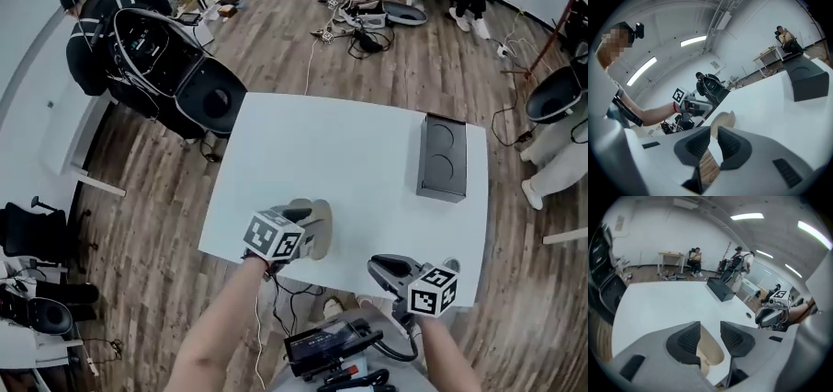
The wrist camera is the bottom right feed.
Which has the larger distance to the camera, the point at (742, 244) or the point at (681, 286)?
point at (742, 244)
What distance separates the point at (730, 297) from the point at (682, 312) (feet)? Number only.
1.2
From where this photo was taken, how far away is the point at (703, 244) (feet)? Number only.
8.1
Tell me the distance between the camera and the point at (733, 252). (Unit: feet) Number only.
11.4
